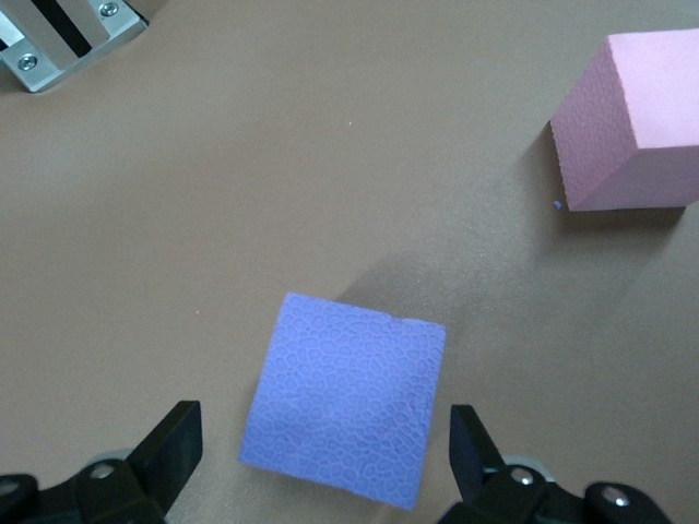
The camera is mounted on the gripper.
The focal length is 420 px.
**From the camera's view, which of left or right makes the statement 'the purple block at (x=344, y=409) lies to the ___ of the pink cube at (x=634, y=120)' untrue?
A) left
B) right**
B

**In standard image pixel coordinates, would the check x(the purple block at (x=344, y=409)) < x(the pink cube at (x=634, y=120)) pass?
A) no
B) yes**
B

